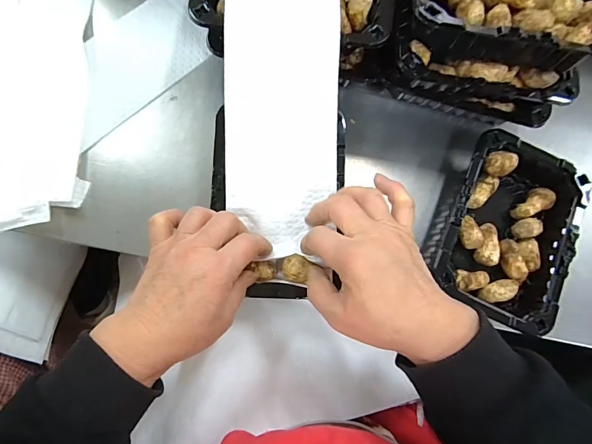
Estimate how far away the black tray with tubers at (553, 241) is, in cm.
38.2
